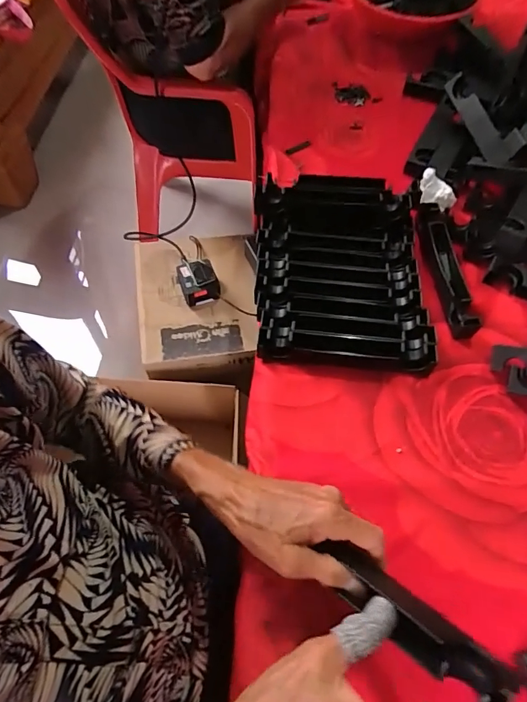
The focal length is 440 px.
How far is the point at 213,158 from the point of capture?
2.975ft

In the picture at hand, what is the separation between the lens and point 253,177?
3.033 feet

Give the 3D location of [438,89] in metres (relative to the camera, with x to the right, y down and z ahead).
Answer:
(0.296, -0.444, 0.752)

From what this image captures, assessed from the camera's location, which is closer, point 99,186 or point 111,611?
point 111,611

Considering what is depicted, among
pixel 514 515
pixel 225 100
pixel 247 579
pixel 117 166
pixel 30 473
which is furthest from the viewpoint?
pixel 117 166

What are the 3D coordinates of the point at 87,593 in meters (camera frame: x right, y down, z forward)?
(-0.135, 0.186, 0.340)

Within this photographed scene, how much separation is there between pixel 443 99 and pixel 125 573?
0.82 meters

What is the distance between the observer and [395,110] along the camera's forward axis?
752 millimetres

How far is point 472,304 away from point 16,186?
1225 millimetres

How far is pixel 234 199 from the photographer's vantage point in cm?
129.5

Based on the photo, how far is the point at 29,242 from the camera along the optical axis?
5.584 ft

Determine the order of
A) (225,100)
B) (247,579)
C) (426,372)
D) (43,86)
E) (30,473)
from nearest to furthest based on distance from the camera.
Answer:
(30,473), (247,579), (426,372), (225,100), (43,86)

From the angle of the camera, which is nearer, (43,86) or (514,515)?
(514,515)

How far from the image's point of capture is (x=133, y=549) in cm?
39.3

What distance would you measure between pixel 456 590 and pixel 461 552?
0.112ft

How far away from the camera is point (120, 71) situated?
0.72 metres

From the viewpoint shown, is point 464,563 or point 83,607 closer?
point 83,607

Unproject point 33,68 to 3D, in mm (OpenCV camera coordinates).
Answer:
(-652, -801, 1258)

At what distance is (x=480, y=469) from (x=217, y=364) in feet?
1.80

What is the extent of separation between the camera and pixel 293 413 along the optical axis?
0.47 m

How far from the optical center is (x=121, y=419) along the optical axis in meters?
0.42

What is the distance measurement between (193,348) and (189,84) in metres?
0.46

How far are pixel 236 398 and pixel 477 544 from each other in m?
0.50
